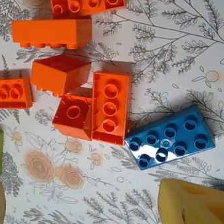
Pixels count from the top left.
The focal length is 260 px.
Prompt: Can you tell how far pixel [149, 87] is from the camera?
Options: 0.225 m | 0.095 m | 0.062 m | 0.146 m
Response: 0.225 m

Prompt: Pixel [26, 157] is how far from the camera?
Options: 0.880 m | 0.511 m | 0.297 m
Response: 0.297 m

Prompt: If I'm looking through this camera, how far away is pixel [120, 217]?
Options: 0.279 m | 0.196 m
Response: 0.279 m

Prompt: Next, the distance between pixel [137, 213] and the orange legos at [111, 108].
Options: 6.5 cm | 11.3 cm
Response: 11.3 cm

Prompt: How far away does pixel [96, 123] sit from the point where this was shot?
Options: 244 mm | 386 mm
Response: 244 mm

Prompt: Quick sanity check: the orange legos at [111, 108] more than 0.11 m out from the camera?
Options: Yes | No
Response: Yes

